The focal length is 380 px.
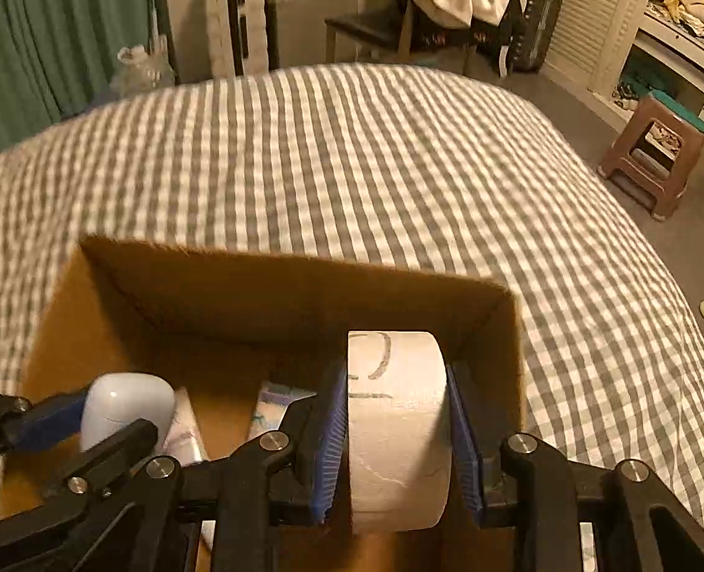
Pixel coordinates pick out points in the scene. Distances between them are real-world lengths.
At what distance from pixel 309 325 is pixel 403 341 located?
0.105 m

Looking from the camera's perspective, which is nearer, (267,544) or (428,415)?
(267,544)

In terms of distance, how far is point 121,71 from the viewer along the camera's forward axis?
1.223 m

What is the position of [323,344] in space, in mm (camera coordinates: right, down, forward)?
(-18, 37, 239)

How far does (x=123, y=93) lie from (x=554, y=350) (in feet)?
5.797

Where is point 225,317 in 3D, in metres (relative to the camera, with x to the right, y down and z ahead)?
(-0.076, 0.019, 0.221)

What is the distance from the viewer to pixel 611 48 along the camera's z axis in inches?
61.37

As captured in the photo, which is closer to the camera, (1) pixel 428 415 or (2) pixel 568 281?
(1) pixel 428 415

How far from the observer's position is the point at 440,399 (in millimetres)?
106

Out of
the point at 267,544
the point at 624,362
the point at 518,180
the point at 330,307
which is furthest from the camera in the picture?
the point at 518,180

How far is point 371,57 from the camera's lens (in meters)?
1.560

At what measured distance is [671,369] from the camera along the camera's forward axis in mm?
239

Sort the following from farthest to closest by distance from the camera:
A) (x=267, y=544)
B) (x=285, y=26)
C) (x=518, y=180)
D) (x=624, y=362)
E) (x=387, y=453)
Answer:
(x=285, y=26), (x=518, y=180), (x=624, y=362), (x=387, y=453), (x=267, y=544)

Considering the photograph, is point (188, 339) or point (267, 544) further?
point (188, 339)

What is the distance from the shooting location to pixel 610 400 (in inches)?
9.08

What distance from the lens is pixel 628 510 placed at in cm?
4.9

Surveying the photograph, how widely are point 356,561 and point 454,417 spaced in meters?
0.156

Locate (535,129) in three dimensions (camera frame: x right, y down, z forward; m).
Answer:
(0.254, -0.220, 0.460)

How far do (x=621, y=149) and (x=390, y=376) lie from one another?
1844 mm

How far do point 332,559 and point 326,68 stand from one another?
1.773 feet

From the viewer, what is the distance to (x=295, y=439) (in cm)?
8.2

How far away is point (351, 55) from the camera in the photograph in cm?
157.7

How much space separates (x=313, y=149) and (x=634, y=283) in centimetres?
34.6
